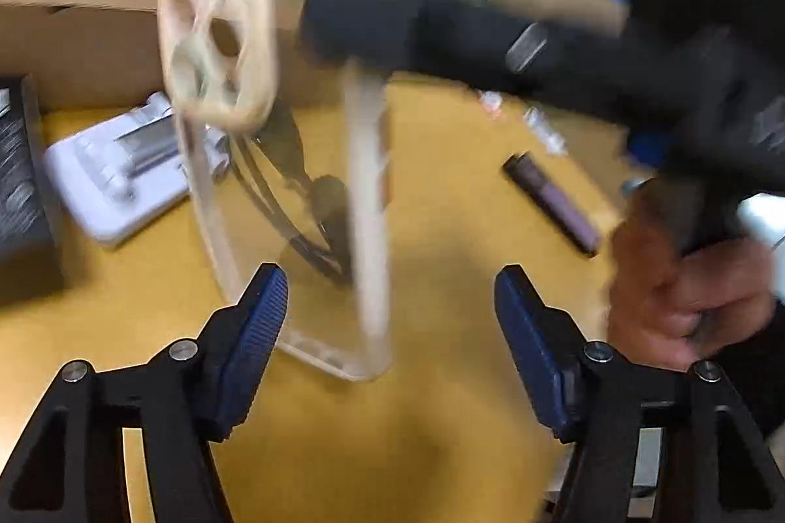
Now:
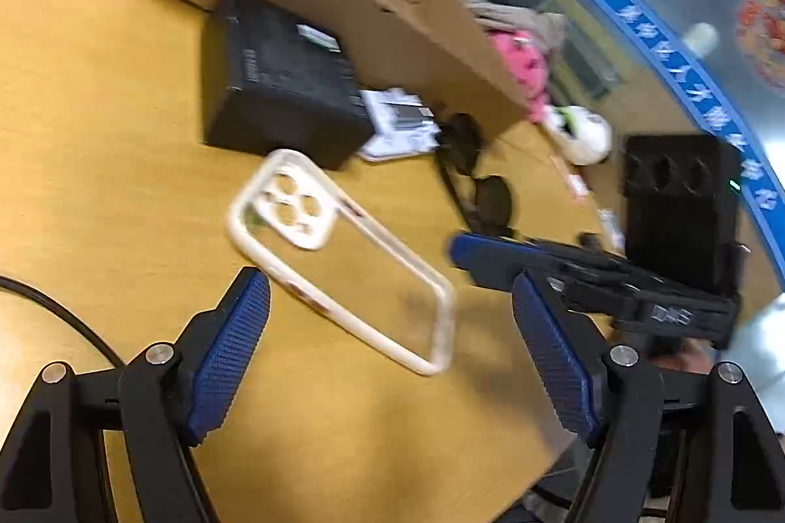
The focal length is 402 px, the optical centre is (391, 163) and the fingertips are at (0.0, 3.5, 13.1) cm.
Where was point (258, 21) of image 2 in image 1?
out of view
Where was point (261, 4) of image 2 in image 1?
out of view
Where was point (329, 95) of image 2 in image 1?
out of view
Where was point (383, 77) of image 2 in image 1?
[122, 89]
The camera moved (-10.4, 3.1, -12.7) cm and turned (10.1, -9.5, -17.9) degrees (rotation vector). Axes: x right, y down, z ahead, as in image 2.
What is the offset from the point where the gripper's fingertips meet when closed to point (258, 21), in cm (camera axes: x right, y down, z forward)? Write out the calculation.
Match in image 1: out of view, so can't triangulate
Depth by eye ~ 23.5 cm
Right of the camera ~ -8.5 cm
Down from the camera ~ -9.1 cm
From the fingertips = (right, down, depth) - fingertips = (-8.5, -9.1, 23.5) - (0.0, 3.5, 13.1) = (-8.5, -12.6, 10.4) cm
Between the fingers? no
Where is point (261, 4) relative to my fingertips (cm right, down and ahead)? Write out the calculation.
Match in image 1: out of view, so can't triangulate
Depth by eye ~ 24.9 cm
Right of the camera ~ -8.9 cm
Down from the camera ~ -10.9 cm
From the fingertips = (right, down, depth) - fingertips = (-8.9, -10.9, 24.9) - (0.0, 3.5, 13.1) = (-8.9, -14.4, 11.8) cm
Between the fingers? no
